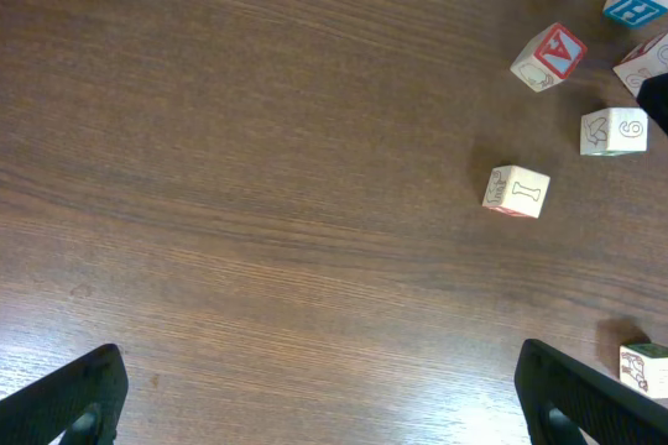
State the distance between the gripper fingertips and the cube at <653, 366>. No need to be exact. Reply in plain English.
The cube at <653, 366> lies roughly 328mm from the fingertips.

